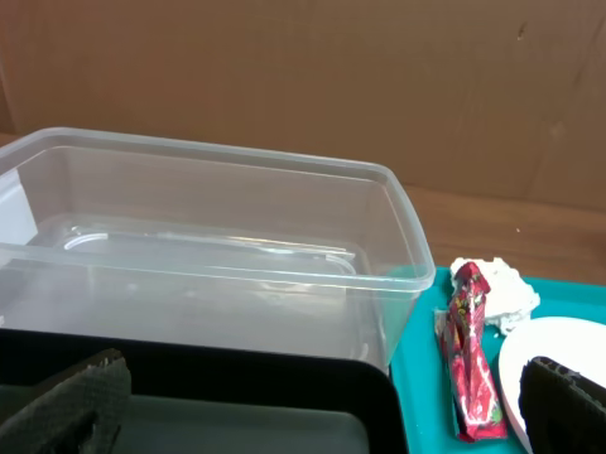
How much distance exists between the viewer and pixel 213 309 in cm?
34.1

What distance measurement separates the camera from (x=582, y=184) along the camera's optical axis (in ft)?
1.99

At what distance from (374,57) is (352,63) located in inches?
1.14

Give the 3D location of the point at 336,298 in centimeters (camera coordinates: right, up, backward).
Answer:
(2.0, -4.2, -24.3)

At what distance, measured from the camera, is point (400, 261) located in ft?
0.98

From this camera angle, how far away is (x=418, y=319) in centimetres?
35.8

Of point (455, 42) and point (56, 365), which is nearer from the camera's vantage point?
point (56, 365)

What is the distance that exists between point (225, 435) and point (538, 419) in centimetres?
20.9

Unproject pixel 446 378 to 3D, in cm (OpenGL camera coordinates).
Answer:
(10.9, -11.5, -30.4)

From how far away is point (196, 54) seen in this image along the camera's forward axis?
21.59 inches

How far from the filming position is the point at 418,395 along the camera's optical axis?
0.949ft

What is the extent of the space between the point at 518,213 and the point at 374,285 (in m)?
0.45

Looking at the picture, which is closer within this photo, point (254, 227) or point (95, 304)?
point (95, 304)

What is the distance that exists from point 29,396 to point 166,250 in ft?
1.12

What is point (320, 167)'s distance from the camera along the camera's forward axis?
15.07 inches

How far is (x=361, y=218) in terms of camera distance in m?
0.41

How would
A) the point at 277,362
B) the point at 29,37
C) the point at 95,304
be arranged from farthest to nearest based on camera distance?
the point at 29,37 > the point at 95,304 > the point at 277,362

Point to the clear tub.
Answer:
[174, 240]
